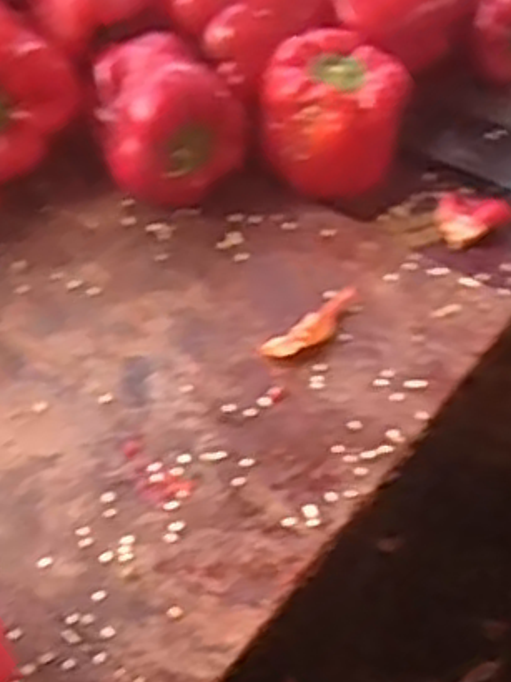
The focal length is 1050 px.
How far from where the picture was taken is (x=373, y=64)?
1.979ft

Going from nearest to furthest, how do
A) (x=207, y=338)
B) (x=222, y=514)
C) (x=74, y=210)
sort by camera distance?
(x=222, y=514) < (x=207, y=338) < (x=74, y=210)

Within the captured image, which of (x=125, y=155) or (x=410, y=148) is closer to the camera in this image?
(x=125, y=155)

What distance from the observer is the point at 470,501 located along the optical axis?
87.2cm

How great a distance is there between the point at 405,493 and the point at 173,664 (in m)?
0.467

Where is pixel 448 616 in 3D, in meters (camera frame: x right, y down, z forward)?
(0.152, 0.218, 0.834)

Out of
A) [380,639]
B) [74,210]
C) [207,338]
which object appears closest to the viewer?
[207,338]

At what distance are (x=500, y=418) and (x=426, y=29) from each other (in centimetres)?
33.8

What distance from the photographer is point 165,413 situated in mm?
516

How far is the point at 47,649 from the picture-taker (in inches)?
17.19

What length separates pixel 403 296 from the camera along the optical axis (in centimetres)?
57.2

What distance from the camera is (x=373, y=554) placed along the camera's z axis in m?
0.858

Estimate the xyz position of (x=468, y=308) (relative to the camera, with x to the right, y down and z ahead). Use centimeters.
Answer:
(11.0, -1.6, 56.6)

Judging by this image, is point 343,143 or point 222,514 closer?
point 222,514

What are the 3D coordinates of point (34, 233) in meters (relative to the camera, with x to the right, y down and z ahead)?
(-0.125, -0.060, 0.591)

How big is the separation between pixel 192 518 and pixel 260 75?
26.2 centimetres

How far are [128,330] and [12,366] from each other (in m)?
0.064

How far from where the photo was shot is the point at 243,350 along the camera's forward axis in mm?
545

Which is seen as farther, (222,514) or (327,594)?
(327,594)

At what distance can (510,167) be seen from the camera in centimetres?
62.9

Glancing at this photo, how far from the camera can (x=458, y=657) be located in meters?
0.818

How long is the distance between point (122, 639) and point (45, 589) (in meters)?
0.042

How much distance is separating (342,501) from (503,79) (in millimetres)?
319
